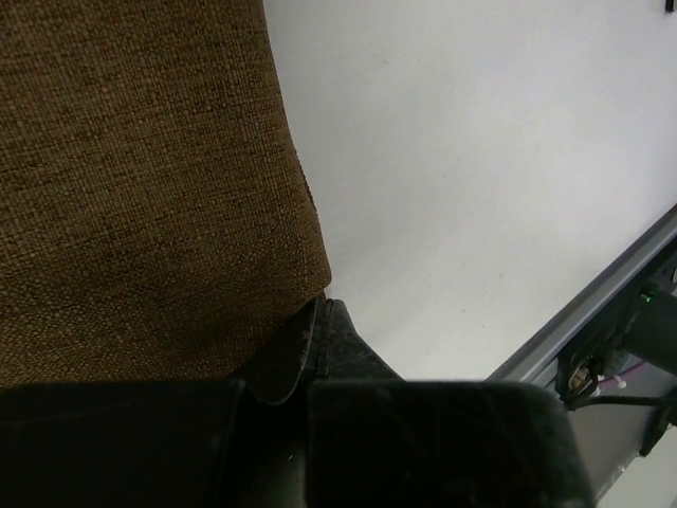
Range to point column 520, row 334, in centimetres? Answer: 27.6 centimetres
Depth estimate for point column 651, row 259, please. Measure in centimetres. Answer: 36.1 centimetres
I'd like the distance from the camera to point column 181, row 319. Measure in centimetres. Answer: 11.4 centimetres
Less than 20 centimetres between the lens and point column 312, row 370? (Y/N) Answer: Y
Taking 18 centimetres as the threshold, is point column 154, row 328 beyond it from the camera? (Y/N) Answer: N
